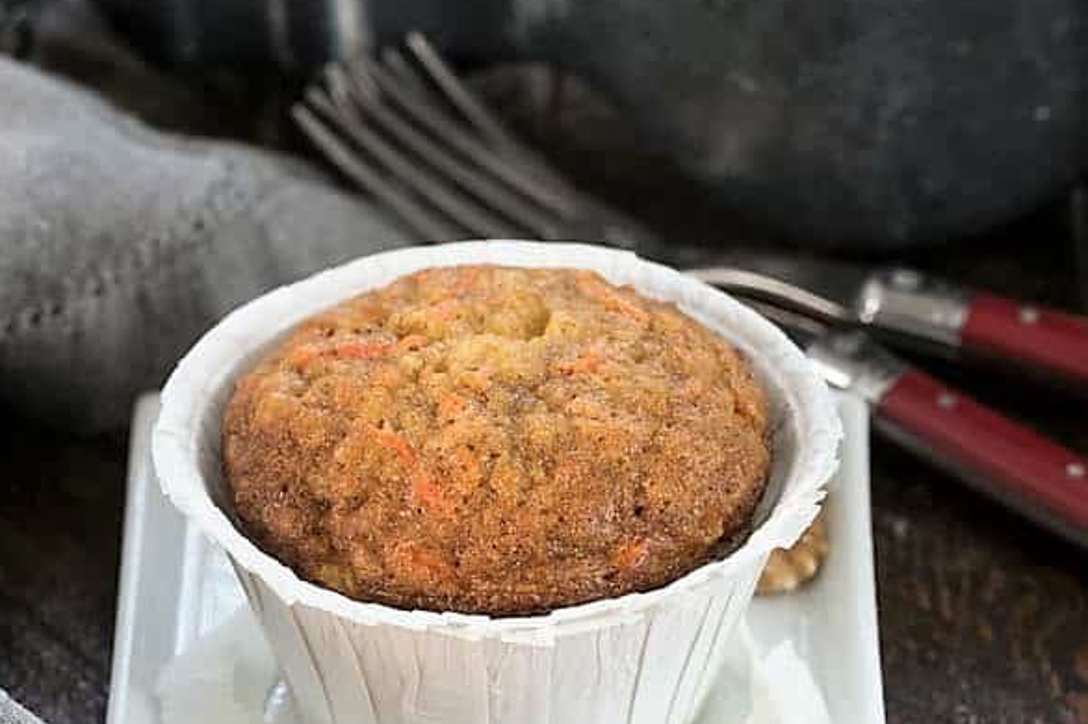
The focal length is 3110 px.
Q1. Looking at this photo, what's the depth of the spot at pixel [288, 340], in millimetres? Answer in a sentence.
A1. From the viewpoint of this photo, the spot at pixel [288, 340] is 370 mm away.

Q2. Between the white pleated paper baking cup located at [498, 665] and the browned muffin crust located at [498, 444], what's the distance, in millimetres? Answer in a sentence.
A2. Between the white pleated paper baking cup located at [498, 665] and the browned muffin crust located at [498, 444], the distance is 25 mm.

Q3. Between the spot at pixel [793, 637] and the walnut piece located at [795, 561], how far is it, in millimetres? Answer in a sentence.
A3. The distance of the walnut piece located at [795, 561] from the spot at pixel [793, 637] is about 11 mm.

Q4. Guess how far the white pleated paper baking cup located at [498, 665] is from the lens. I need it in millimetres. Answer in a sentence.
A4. The image puts the white pleated paper baking cup located at [498, 665] at a depth of 341 mm.

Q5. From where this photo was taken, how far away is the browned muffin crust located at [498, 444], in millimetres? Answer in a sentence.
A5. Measured from the camera, the browned muffin crust located at [498, 444] is 345 mm away.

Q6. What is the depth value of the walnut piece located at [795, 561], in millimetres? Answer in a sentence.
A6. The walnut piece located at [795, 561] lies at roughly 389 mm from the camera.

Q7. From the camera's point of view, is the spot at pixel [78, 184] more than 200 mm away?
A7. yes

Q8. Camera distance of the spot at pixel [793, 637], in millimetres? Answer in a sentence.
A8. Seen from the camera, the spot at pixel [793, 637] lies at a depth of 383 mm.

